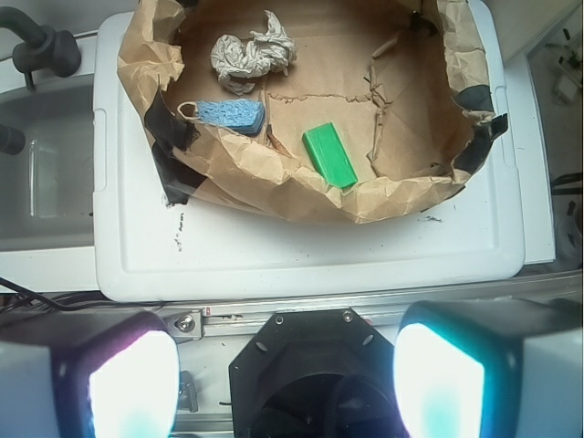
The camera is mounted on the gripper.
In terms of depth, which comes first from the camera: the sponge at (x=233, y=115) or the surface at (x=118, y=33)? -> The sponge at (x=233, y=115).
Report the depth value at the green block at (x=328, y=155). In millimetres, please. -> 278 mm.
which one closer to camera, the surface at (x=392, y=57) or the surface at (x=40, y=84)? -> The surface at (x=392, y=57).
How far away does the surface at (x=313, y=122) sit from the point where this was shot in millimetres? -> 294 mm.
